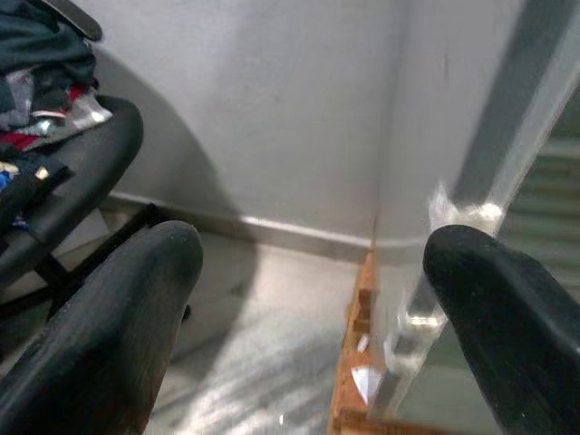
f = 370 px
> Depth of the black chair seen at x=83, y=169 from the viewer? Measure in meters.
0.576 meters from the camera.
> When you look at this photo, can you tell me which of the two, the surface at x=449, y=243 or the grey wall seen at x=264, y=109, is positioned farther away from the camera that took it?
The grey wall seen at x=264, y=109 is further away.
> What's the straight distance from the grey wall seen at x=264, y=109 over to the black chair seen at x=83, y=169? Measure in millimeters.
Approximately 342 millimeters.
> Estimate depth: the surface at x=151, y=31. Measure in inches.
The depth is 26.7 inches.
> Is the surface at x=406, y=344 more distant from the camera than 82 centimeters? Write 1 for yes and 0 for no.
0
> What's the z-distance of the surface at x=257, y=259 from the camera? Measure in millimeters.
I'd estimate 1000 millimeters.
